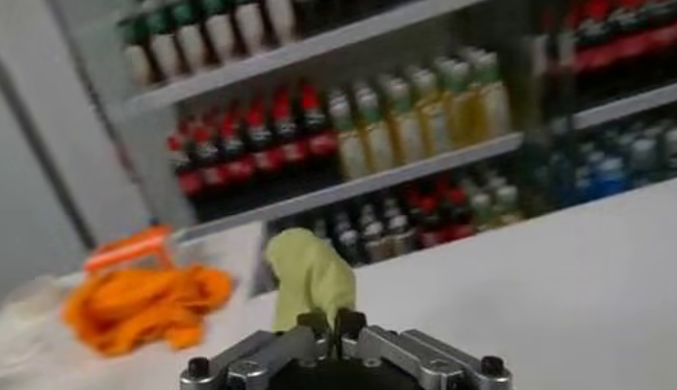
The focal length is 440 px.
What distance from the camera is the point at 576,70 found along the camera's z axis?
3.641 ft

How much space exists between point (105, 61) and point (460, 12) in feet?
3.14

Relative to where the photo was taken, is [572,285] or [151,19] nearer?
[572,285]

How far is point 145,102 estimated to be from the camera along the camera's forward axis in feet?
3.48

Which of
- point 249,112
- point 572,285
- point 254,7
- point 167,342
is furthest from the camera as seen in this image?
point 249,112

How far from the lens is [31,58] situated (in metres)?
1.51

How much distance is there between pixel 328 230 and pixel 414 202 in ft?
0.85

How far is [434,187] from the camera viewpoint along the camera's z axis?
1267 mm

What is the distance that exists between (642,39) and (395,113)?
0.59 meters

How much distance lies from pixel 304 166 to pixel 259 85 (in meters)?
0.36

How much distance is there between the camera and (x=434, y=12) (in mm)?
1036

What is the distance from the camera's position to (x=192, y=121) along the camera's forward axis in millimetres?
1244

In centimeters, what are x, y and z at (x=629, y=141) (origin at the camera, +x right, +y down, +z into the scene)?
(75.8, -13.7, 122.1)

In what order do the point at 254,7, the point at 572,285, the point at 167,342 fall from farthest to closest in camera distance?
the point at 254,7, the point at 167,342, the point at 572,285

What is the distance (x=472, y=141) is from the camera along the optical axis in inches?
45.27

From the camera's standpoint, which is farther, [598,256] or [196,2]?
[196,2]

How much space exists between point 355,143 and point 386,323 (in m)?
0.65

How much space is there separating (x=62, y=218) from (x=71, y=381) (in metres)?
1.38

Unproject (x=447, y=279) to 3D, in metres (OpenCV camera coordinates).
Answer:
(0.140, 0.108, 0.580)

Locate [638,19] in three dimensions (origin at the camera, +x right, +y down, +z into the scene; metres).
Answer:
(0.687, -0.401, 1.084)

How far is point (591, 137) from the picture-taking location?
1325mm

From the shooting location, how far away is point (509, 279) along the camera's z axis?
550 millimetres
